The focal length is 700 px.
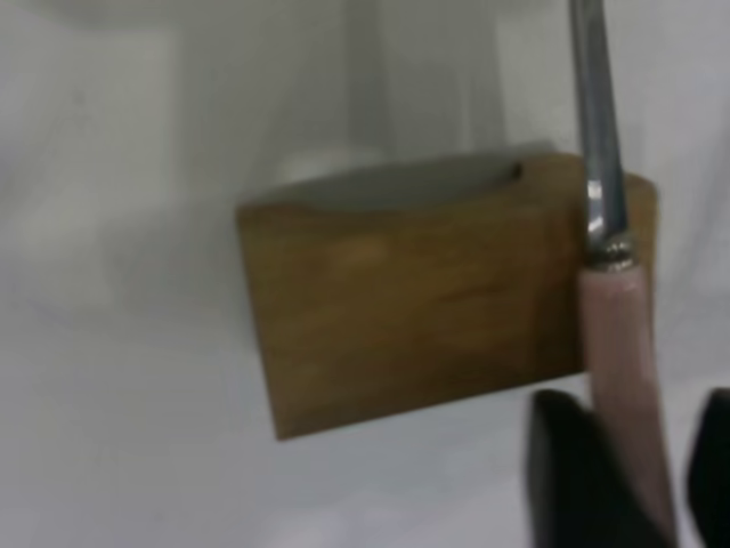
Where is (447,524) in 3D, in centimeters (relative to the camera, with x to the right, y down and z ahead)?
(1.8, 5.9, 17.0)

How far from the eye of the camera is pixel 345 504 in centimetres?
16.2

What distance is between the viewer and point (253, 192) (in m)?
0.135

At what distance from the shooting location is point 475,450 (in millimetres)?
165

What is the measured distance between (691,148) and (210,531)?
0.442 ft

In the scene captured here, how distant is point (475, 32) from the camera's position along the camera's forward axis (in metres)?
0.134

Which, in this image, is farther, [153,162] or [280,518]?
[280,518]

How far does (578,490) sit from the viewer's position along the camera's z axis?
9.1 centimetres

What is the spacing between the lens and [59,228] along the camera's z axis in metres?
0.129

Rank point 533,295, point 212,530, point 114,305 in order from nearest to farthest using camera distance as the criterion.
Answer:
point 533,295
point 114,305
point 212,530

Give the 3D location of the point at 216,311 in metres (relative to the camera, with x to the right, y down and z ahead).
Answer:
(-0.031, 0.006, 0.140)

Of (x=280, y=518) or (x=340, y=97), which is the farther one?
(x=280, y=518)

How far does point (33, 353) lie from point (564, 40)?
120 millimetres

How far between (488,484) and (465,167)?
0.078 m

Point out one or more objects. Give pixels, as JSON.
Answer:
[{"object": "pink spoon", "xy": [617, 330]}, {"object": "wooden block", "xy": [399, 298]}]

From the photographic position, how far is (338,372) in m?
0.112

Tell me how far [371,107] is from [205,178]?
0.112ft

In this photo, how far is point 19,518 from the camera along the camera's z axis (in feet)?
0.475
